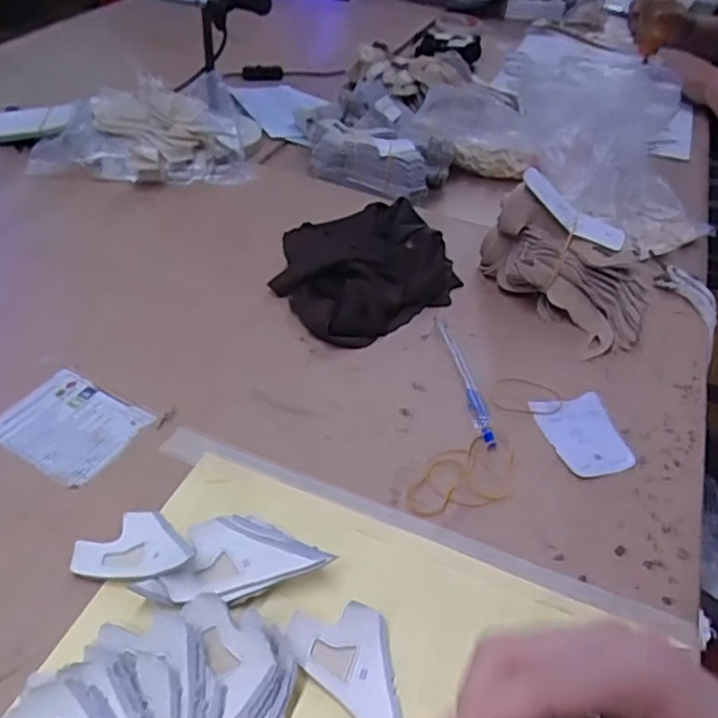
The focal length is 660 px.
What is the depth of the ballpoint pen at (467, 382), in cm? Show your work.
Edges: (444, 321), (494, 449)
Physical span parallel to the image plane: about 10.5 cm
Span in pixels = sqrt((494 - 444)^2 + (449 - 321)^2) = 137 px
Distance = focal length * physical span / span in pixels = 660 * 10.5 / 137 = 50.6 cm
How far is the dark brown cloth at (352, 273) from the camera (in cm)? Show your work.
Edges: (290, 308), (441, 232)
Physical span parallel to the image plane: about 15.0 cm
Span in pixels = sqrt((441 - 290)^2 + (308 - 232)^2) = 169 px
Distance = focal length * physical span / span in pixels = 660 * 15.0 / 169 = 58.6 cm
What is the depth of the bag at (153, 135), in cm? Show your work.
Edges: (26, 169), (253, 170)
Physical span parallel to the image plane: about 25.5 cm
Span in pixels = sqrt((253 - 26)^2 + (170 - 169)^2) = 227 px
Distance = focal length * physical span / span in pixels = 660 * 25.5 / 227 = 74.1 cm
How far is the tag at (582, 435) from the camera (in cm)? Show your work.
Edges: (528, 402), (635, 464)
Physical span parallel to the image plane: about 9.0 cm
Span in pixels = sqrt((635 - 528)^2 + (464 - 402)^2) = 124 px
Distance = focal length * physical span / span in pixels = 660 * 9.0 / 124 = 47.9 cm
